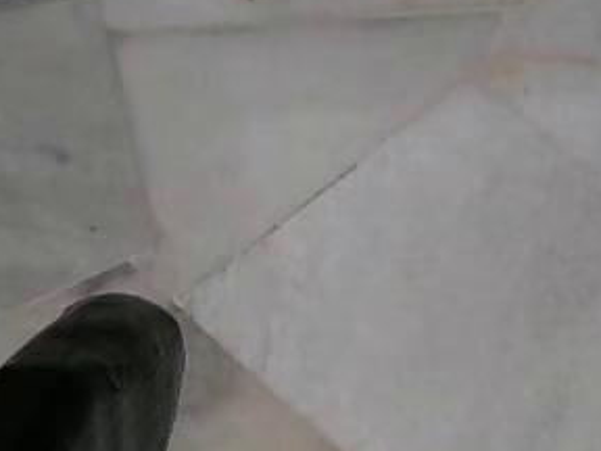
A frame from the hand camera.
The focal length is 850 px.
i need the depth for the spot at pixel (318, 360)
1) 29 in
2) 14 in
3) 7 in
Answer:
1) 29 in
Does the gap between the lens and the spot at pixel (207, 147) exceed 16 in?
1) No
2) Yes
Answer:
2) Yes
Is it the spot at pixel (145, 191) or the spot at pixel (510, 259) that's closer to the camera?
1) the spot at pixel (145, 191)
2) the spot at pixel (510, 259)
Answer:
2) the spot at pixel (510, 259)
Estimate how far from the lens the spot at pixel (464, 76) is.
1) 14 in
2) 7 in
3) 26 in
4) 4 in
Answer:
3) 26 in
Estimate the camera's range to the spot at pixel (220, 195).
1) 15 in
2) 30 in
3) 7 in
Answer:
2) 30 in
How much distance separates the camera from the spot at pixel (539, 295)?
1) 41 in
2) 104 in
3) 26 in
4) 65 in
Answer:
3) 26 in
